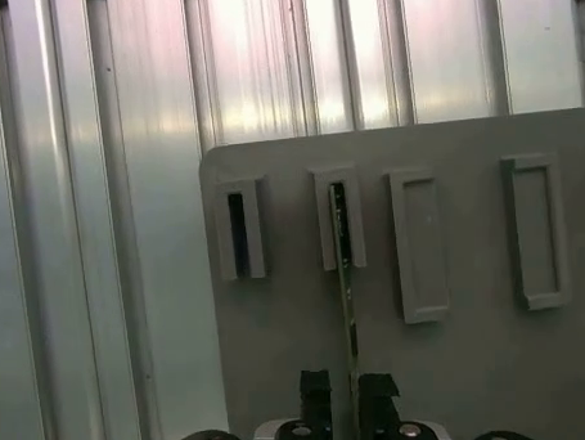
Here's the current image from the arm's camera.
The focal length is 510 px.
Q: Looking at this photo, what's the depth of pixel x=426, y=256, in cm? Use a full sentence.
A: Measured from the camera, pixel x=426, y=256 is 19.3 centimetres away.
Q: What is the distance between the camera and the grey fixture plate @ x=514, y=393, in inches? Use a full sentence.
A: The grey fixture plate @ x=514, y=393 appears at a camera distance of 8.1 inches.
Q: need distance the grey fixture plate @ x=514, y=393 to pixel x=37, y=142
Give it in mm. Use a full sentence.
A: The grey fixture plate @ x=514, y=393 and pixel x=37, y=142 sit about 219 millimetres from each other.
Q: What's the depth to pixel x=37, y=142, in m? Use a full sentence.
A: The distance from the camera to pixel x=37, y=142 is 0.210 metres.
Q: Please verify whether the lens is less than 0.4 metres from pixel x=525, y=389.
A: Yes
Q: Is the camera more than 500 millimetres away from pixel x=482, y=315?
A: No
